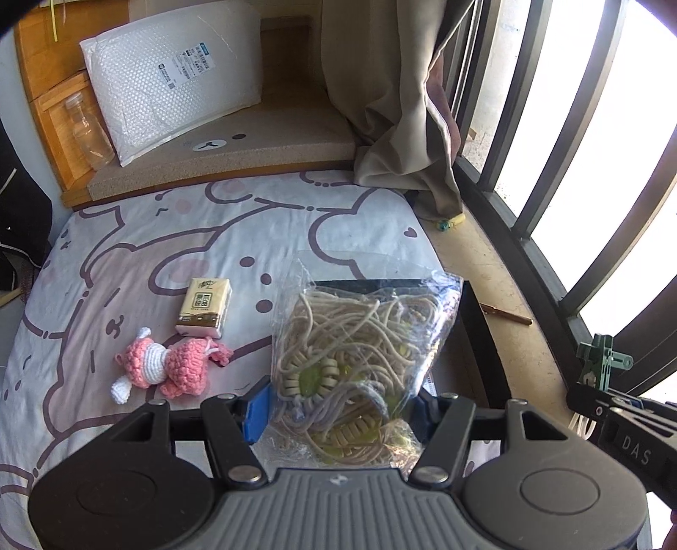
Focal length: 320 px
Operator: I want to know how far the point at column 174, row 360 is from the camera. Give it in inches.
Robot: 11.5
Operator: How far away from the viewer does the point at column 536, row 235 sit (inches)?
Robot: 16.8
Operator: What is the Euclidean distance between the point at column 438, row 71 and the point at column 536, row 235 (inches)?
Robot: 13.5
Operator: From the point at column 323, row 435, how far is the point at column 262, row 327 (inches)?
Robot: 10.2
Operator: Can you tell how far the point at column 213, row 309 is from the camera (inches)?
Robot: 13.8
